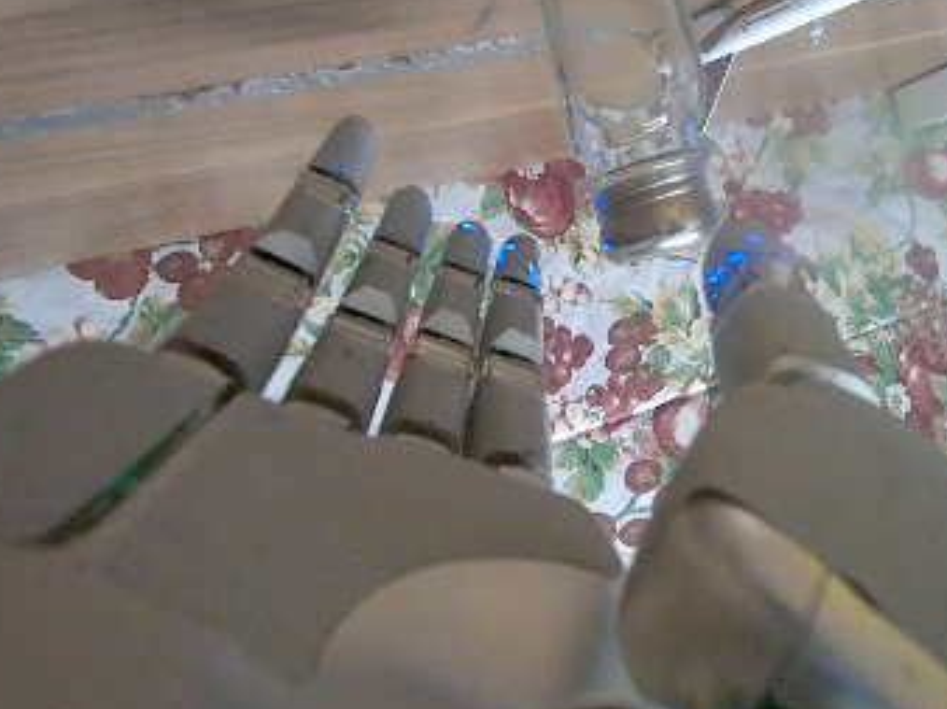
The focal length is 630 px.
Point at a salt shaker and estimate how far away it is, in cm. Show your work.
Position in the image: (614, 49)
Endpoints: (555, 70), (696, 37)
Size in the image = √((696 - 555)² + (70 - 37)²) = 145 px
Physical size ≈ 3.8 cm
Depth = focal length · physical size / size in the image = 630 · 3.8 / 145 = 16.5 cm
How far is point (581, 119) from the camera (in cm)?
17.2
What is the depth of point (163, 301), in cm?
46.9
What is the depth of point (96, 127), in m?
0.242
